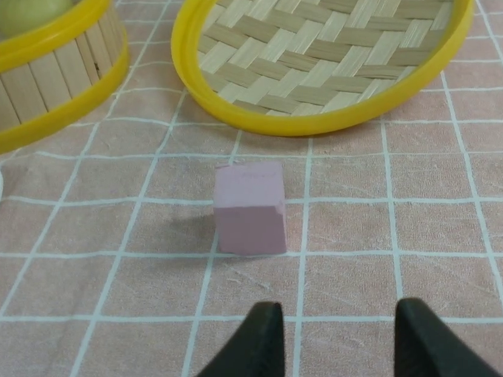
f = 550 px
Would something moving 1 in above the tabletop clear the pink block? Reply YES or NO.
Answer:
NO.
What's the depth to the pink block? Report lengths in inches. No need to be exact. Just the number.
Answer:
11
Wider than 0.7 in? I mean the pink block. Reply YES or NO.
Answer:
YES.
